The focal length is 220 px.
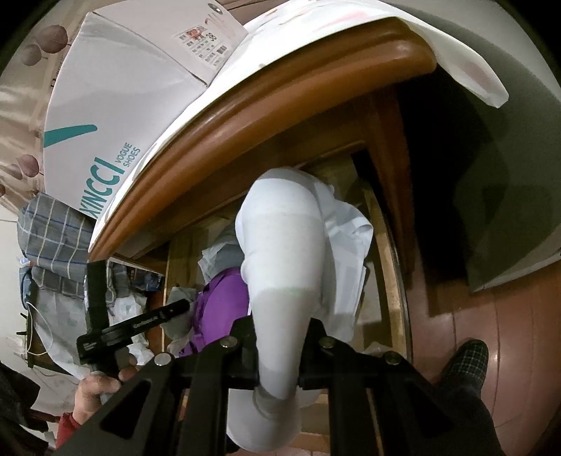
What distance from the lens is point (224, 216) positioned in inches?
15.93

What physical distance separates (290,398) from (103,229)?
0.249m

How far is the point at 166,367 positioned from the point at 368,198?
0.202 metres

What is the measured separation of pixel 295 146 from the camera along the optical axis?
134 mm

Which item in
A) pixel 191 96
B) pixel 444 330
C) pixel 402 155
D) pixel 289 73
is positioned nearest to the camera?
pixel 289 73

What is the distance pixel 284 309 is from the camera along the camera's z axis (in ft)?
0.266

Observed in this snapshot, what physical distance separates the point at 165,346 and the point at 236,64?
397 mm

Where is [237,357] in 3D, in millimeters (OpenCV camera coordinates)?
(-15, 46, 76)

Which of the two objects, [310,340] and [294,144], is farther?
[294,144]

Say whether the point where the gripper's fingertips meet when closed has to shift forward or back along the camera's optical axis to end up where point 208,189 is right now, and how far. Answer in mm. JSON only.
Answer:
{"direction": "forward", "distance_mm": 41}

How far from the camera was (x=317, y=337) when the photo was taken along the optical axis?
87mm

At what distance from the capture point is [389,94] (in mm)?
87

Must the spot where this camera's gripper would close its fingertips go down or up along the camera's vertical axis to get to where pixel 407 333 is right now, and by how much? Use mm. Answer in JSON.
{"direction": "down", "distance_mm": 38}

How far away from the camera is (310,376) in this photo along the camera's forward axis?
6.6 cm

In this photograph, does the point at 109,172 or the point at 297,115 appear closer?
the point at 297,115

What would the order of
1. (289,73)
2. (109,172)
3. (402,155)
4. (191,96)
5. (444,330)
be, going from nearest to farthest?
(289,73) < (191,96) < (402,155) < (109,172) < (444,330)

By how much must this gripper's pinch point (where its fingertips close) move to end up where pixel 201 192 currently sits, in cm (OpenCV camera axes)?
(-6.5, -7.9, 4.3)

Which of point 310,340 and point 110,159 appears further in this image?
point 110,159

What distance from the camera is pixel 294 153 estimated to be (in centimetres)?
14.0

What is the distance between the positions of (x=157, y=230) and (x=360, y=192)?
0.266 m

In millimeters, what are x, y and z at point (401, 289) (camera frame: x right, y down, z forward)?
(107, 41, 159)

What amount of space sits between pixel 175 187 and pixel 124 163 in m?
0.100

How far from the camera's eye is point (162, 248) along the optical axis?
1.250ft

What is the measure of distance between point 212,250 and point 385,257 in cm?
26.6

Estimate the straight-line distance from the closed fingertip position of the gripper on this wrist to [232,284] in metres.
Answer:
0.138

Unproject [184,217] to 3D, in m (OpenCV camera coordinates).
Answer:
(-0.097, -0.026, 0.211)

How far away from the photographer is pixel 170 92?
0.340 ft
